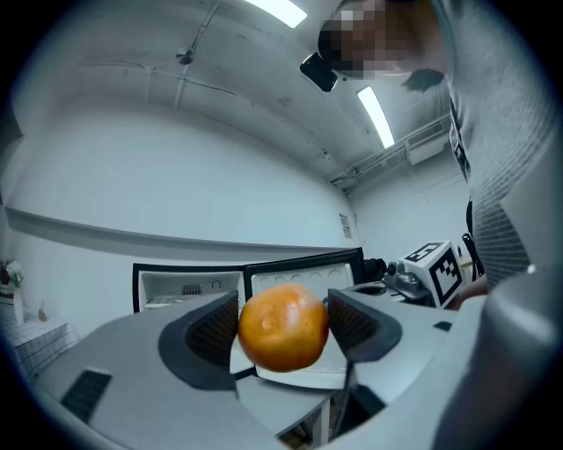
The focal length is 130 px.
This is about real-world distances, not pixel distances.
Straight-line distance, pixel (296, 248) to pixel (246, 336): 1.64m.
As for pixel (221, 166) and pixel (246, 336), the farther away is pixel (221, 166).
Between pixel (256, 116) and pixel (340, 191), the one closer to the camera is pixel (256, 116).
